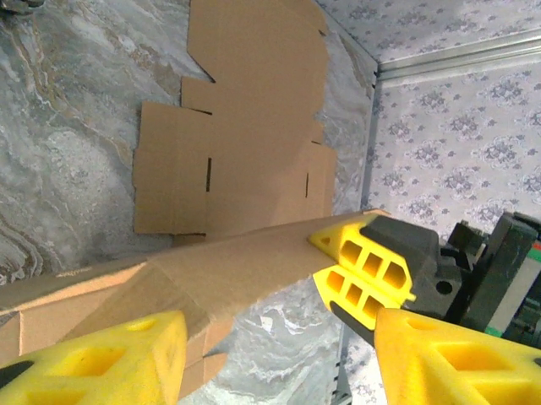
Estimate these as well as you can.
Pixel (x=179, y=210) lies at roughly 37.3cm from the camera.
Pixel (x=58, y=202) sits 28.7cm from the camera.
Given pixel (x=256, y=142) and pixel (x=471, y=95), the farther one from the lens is pixel (x=471, y=95).
